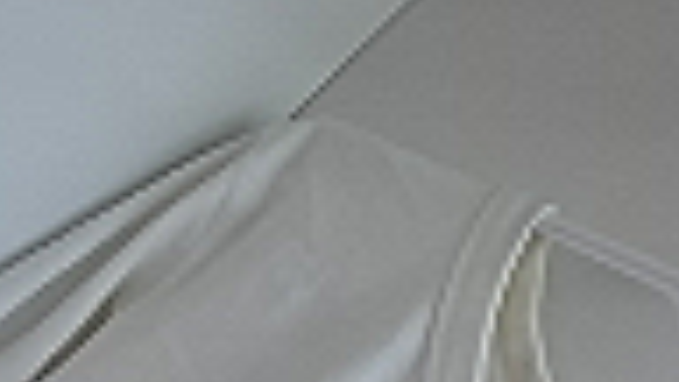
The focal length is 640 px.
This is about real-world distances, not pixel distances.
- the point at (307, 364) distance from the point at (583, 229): 14.4 cm
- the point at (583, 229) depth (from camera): 27.9 cm
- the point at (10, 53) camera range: 33.5 cm
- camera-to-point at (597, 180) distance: 30.4 cm
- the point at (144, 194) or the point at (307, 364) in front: The point at (307, 364)
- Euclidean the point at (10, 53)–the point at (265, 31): 12.9 cm
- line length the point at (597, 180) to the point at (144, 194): 25.4 cm
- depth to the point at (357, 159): 34.3 cm
